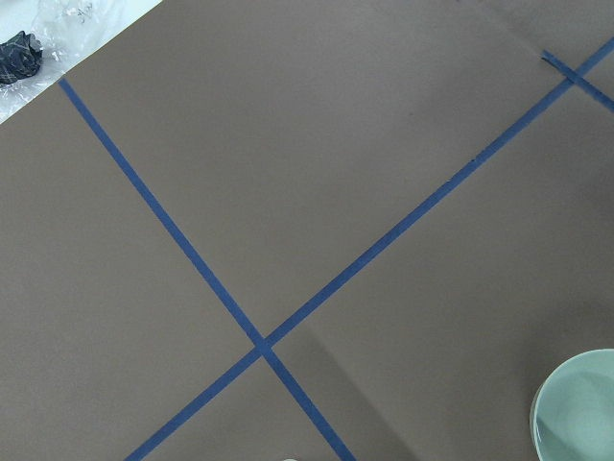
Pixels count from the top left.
How far does the camera sit from the surface at x=236, y=320, in meters? No need to be exact. Reply in plain English.
About 0.41 meters.

How far does the camera sit from the surface at x=129, y=236, in meters? No need to be exact. Reply in plain English.
About 0.45 meters.

How far does the camera sit from the surface at x=595, y=165, in meters? No need to be exact. Reply in plain English.
About 0.41 meters.

How far does the camera sit from the surface at x=428, y=369, in meters? No need to be exact. Reply in plain English.
About 0.38 meters.

How far does the camera sit from the surface at x=176, y=100, in meters? No need to be exact. Reply in plain English.
About 0.49 meters.

How far does the camera sit from the surface at x=387, y=234, in meters? No need to be exact. Reply in plain English.
About 0.42 meters.

what depth is the surface at x=545, y=411 at
I need it in meters. No need to be exact. Reply in plain English.
Looks like 0.36 meters.

Please determine how far apart the surface at x=129, y=236 and the surface at x=176, y=100 are. I need it in meters. No need to be exact. Reply in plain English.
Around 0.16 meters.

